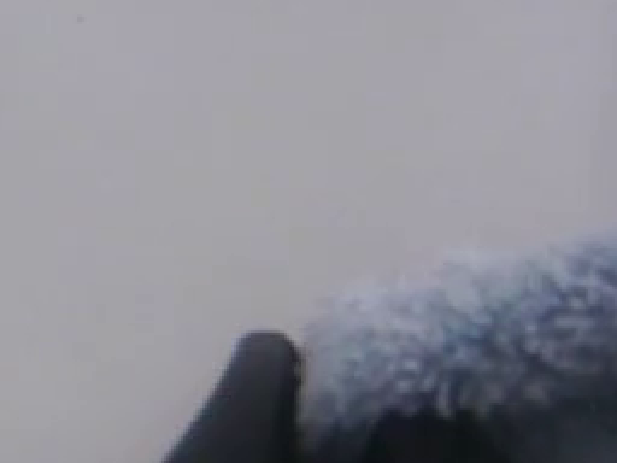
(1) What is the distance between point <382, 133> and point <68, 295>, measured point to point?
Options: 4.3 inches | 19.4 inches | 2.0 inches | 9.1 inches
Solution: 9.1 inches
(2) Tell me the distance between the camera and point <425, 155>.
Options: 48.9 inches | 28.4 inches | 84.0 inches
Solution: 28.4 inches
(3) Now find how far point <384, 129> is from point <425, 155>.
Options: 0.8 inches | 1.9 inches | 1.2 inches
Solution: 1.2 inches
(4) Tell me if point <384, 129> is nearer to the camera than 20 inches.
Options: No | Yes
Solution: No
